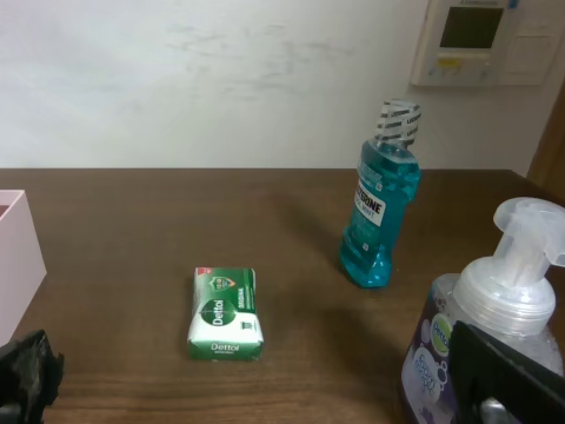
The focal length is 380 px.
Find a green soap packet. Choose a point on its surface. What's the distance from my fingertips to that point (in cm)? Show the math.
Where the fingertips would meet: pixel (234, 351), depth ≈ 9.5 cm
Green soap packet: pixel (224, 339), depth ≈ 28.4 cm
Ahead = object depth - fingertip depth = 28.4 - 9.5 = 18.9 cm
Right of the fingertips ≈ -0.8 cm
Down from the fingertips ≈ 6.1 cm
Total distance = sqrt(ahead^2 + right^2 + down^2) = sqrt(18.9^2 + (-0.8)^2 + 6.1^2) = 19.9 cm
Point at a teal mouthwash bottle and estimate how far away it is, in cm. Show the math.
Position in the image: (389, 169)
Opposite edges: (364, 286), (403, 102)
Apparent size = sqrt((403 - 364)^2 + (286 - 102)^2) = 188 px
Physical size ≈ 17.5 cm
Distance = focal length * physical size / apparent size = 380 * 17.5 / 188 = 35.4 cm
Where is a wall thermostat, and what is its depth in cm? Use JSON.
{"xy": [489, 46], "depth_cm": 56.6}
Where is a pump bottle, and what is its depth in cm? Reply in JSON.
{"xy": [499, 298], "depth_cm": 19.2}
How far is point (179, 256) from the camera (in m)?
0.41
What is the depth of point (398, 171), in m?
0.32
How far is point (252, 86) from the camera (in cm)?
57.4
